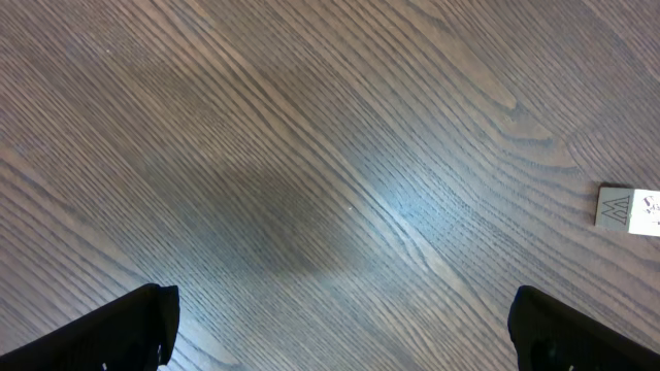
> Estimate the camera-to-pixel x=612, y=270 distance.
0.260 metres
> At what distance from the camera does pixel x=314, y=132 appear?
0.244 metres
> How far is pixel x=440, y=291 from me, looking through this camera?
0.252 metres
